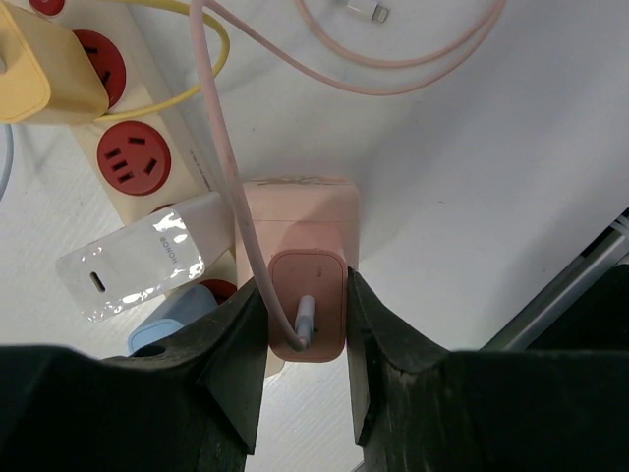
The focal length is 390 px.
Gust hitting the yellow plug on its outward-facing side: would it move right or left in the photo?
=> right
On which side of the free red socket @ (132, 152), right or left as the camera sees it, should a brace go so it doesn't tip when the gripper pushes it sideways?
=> left
